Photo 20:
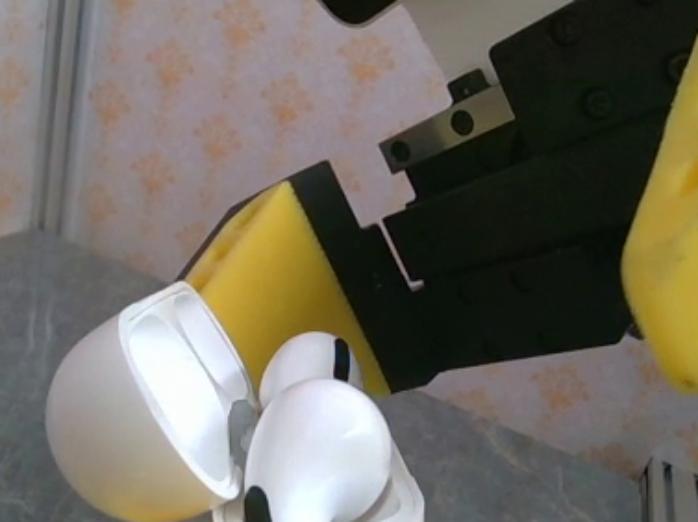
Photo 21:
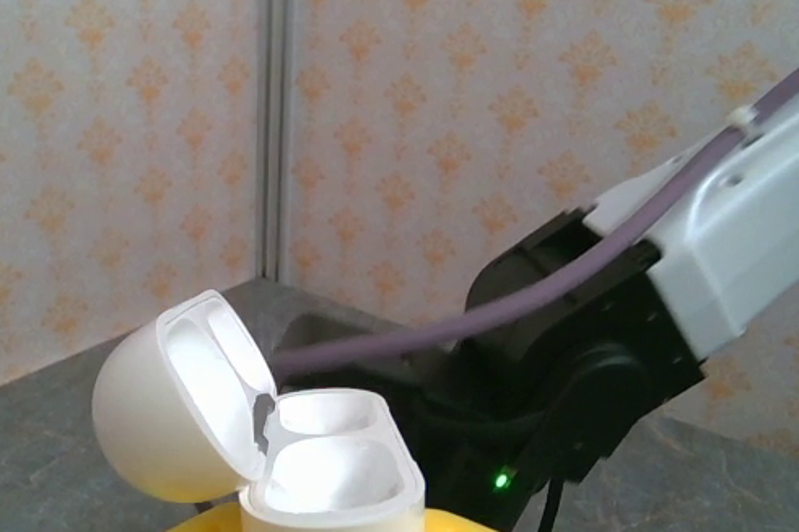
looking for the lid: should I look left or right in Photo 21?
left

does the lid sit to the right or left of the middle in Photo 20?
left

